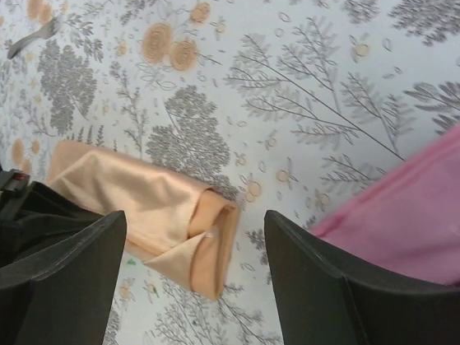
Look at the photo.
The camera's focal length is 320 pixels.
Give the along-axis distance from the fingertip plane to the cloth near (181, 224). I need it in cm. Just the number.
5.7
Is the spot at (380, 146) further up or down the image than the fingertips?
Up.
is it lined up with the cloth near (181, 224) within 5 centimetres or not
No.
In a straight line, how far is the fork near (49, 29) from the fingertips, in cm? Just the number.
42.1
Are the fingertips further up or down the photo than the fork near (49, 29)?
Down.
